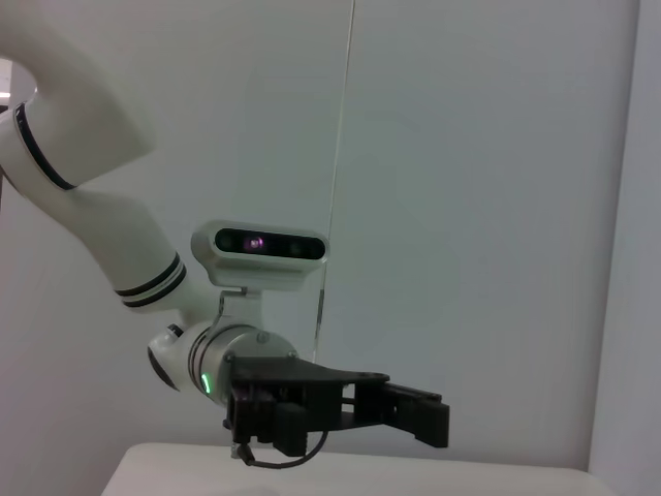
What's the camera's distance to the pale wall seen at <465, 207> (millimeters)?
I'd estimate 786 millimeters.

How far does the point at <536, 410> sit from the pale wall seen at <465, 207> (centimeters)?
Somewhere around 27.9 centimeters.

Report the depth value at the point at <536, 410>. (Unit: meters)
0.811 meters from the camera.

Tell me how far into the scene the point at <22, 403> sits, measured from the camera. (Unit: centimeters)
Somewhere near 69.9 centimeters.

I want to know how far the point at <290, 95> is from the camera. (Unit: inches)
Estimated at 29.4 inches.

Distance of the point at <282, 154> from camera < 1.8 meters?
yes

